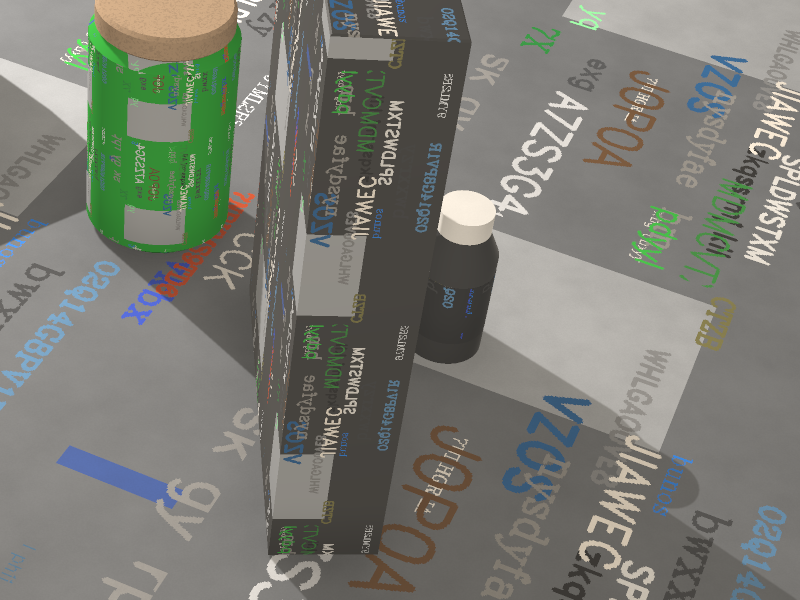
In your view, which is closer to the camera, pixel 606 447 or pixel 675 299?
pixel 606 447

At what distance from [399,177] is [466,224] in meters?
0.212

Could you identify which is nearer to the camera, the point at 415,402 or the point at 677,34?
the point at 415,402

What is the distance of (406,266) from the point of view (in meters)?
0.720

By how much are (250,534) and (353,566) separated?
53mm

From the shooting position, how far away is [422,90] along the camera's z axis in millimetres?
661

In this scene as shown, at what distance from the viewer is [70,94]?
3.593 ft

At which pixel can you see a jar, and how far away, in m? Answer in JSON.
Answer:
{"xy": [161, 120], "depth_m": 0.922}

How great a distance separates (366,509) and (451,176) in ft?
1.047

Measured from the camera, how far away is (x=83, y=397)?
899 mm

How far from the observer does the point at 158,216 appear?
38.02 inches

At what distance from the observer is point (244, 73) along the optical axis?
3.731 feet

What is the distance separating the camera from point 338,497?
81.3 cm

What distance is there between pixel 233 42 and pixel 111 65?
67mm

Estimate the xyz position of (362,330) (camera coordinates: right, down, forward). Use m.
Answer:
(-0.016, 0.013, 0.742)

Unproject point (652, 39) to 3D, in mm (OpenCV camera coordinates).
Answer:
(180, -186, 1234)

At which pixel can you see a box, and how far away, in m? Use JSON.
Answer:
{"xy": [346, 252], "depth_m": 0.712}

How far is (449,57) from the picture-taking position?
652mm

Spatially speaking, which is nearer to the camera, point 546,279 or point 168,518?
point 168,518
